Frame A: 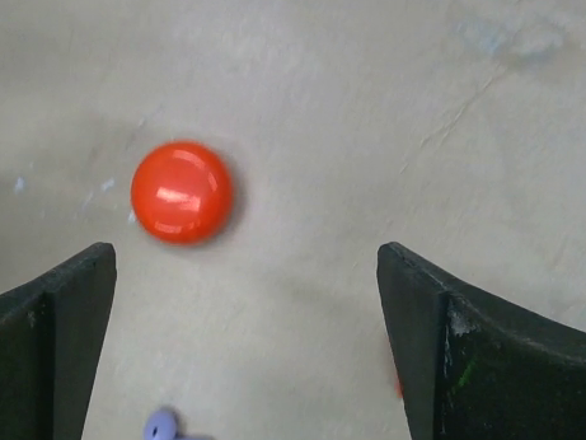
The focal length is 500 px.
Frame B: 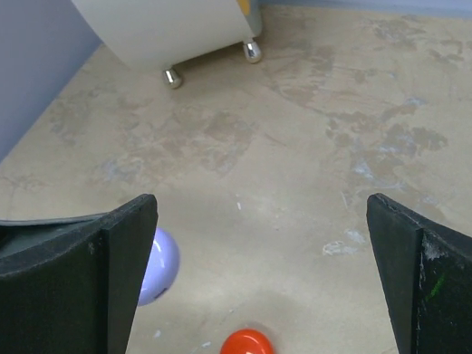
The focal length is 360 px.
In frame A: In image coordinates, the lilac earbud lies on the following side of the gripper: left.
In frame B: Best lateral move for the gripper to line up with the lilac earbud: left.
